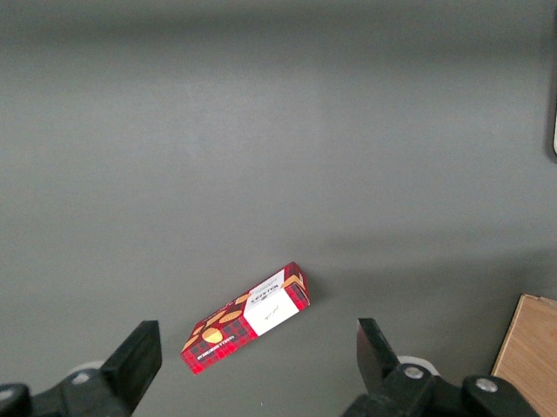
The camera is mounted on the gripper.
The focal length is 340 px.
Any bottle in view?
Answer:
nope
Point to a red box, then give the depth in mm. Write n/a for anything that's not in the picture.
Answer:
(247, 320), 467 mm
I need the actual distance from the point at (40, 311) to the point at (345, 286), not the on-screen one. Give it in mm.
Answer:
529 mm or so.
